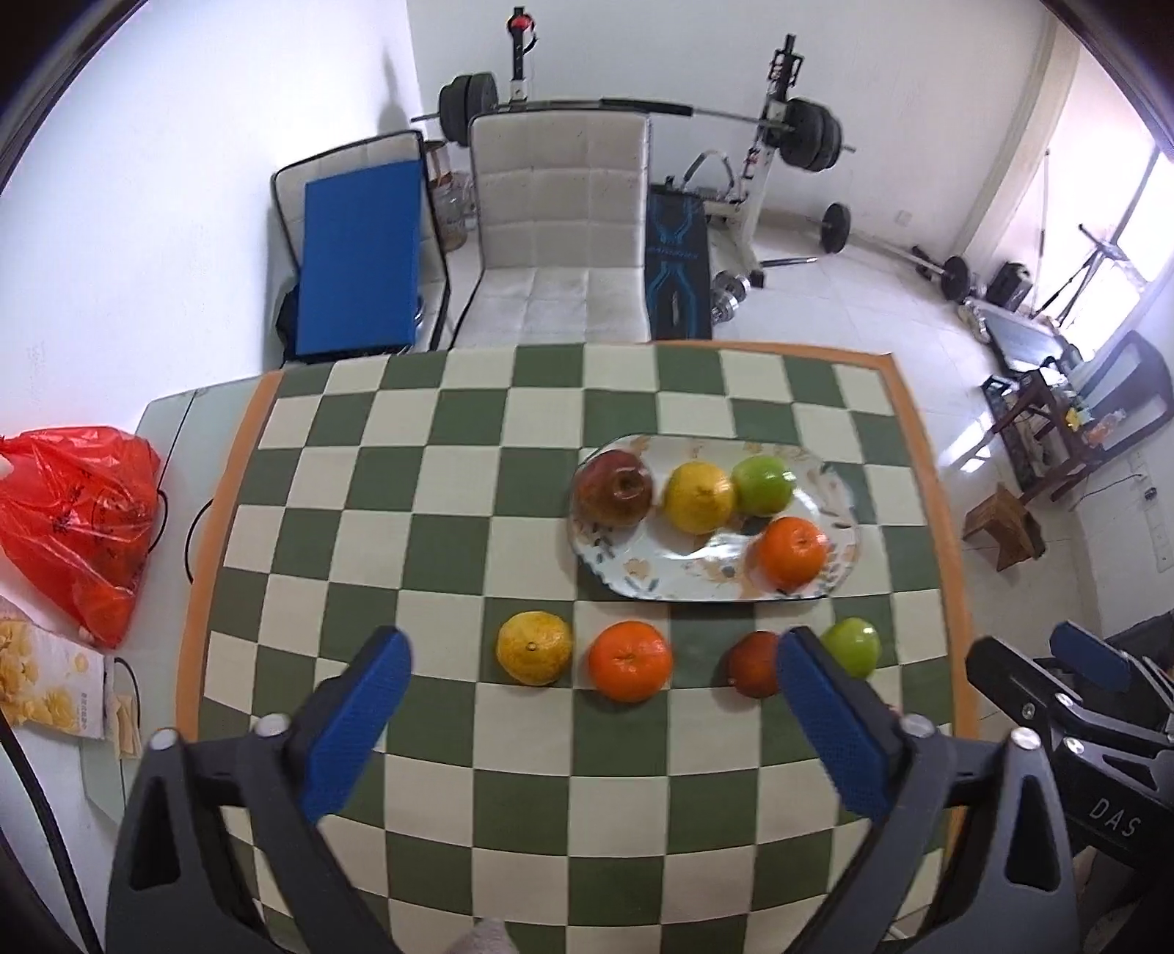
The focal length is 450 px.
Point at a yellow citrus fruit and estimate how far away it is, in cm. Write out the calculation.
Location: (536, 641)
Opposite edges: (495, 648), (571, 648)
Apparent size = 571 - 495 = 76 px
Physical size ~ 5.7 cm
Distance = focal length * physical size / apparent size = 450 * 5.7 / 76 = 33.8 cm
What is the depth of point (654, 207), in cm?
154.7
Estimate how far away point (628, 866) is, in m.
0.277
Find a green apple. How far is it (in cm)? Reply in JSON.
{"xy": [764, 485], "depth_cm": 36.5}
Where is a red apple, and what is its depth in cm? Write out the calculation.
Location: (613, 485)
Opposite edges: (575, 480), (652, 495)
Apparent size = sqrt((652 - 575)**2 + (495 - 480)**2) = 78 px
Physical size ~ 6.4 cm
Distance = focal length * physical size / apparent size = 450 * 6.4 / 78 = 36.9 cm
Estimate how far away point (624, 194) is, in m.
0.847
